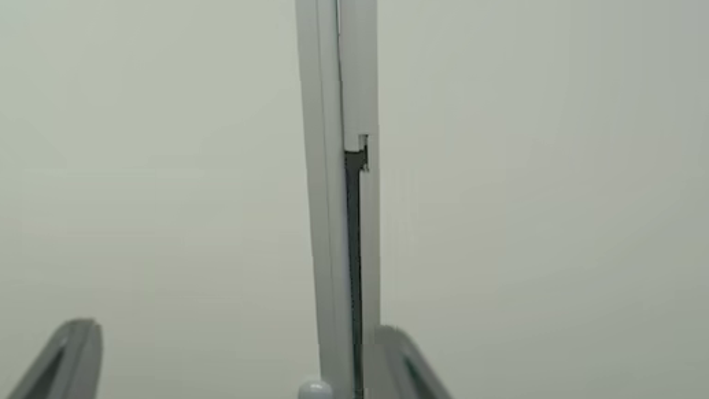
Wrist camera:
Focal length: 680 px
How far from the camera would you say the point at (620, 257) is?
62 cm
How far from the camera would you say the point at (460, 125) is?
61 cm
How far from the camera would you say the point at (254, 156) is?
64 cm
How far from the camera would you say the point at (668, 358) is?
64 cm
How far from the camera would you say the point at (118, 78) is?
64 cm
